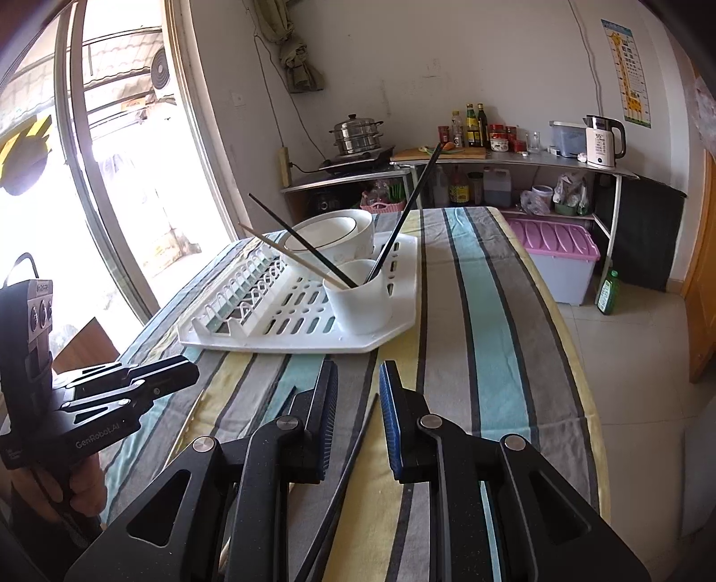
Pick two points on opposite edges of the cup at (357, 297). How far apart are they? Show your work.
Actual size ~ 6.2 cm
Edge pixels: (331, 307), (386, 288)
Apparent size = sqrt((386 - 331)**2 + (307 - 288)**2) = 58 px
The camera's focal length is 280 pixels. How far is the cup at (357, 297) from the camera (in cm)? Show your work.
Distance from the camera = focal length * actual size / apparent size = 280 * 6.2 / 58 = 29.9 cm
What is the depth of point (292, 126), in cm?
139.7
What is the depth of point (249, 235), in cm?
135.8
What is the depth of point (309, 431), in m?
0.08
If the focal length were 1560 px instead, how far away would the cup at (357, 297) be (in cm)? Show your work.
Distance from the camera = focal length * actual size / apparent size = 1560 * 6.2 / 58 = 166.8 cm
